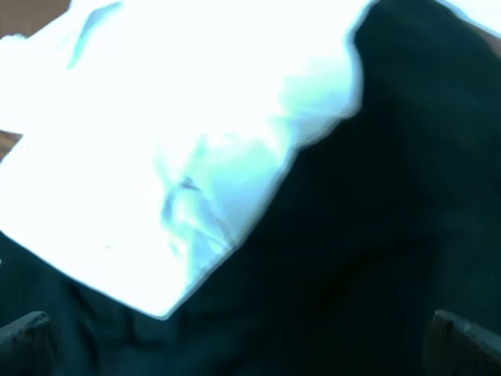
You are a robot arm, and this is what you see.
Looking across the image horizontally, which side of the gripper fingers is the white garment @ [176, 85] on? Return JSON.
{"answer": "left"}
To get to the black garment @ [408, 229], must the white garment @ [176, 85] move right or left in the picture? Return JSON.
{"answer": "right"}
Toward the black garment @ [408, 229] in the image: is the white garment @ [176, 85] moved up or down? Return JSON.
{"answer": "down"}
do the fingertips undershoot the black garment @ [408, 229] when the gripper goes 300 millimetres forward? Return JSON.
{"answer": false}
